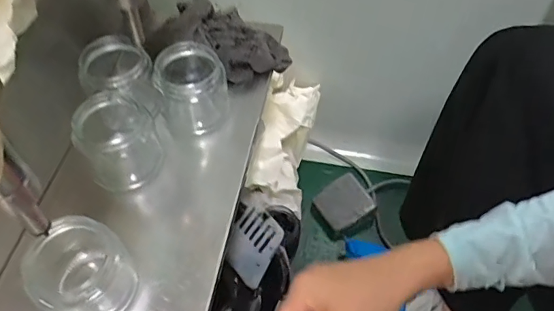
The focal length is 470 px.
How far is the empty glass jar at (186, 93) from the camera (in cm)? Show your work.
Edges: (190, 40), (190, 134)
True size: about 9.3 cm
Size in pixels = 134 - 40 = 94 px
Distance = focal length * true size / size in pixels = 470 * 9.3 / 94 = 46.5 cm
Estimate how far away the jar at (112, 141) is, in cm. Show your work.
Edges: (92, 95), (143, 185)
True size: about 9.4 cm
Size in pixels = sqrt((143 - 92)^2 + (185 - 95)^2) = 103 px
Distance = focal length * true size / size in pixels = 470 * 9.4 / 103 = 42.9 cm
